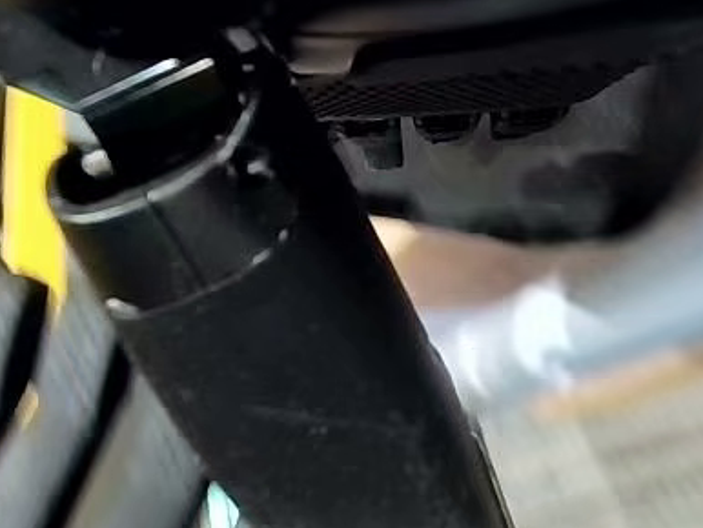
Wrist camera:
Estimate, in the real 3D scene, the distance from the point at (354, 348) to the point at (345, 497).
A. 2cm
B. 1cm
A.
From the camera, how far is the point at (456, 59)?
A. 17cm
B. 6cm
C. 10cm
B.
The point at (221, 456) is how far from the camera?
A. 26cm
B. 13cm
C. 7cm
C.
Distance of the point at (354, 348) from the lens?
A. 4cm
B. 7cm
B.
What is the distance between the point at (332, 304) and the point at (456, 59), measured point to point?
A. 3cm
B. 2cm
A.
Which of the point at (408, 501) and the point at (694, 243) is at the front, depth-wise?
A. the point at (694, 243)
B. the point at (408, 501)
B.
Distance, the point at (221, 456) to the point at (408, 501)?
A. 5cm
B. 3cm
B.
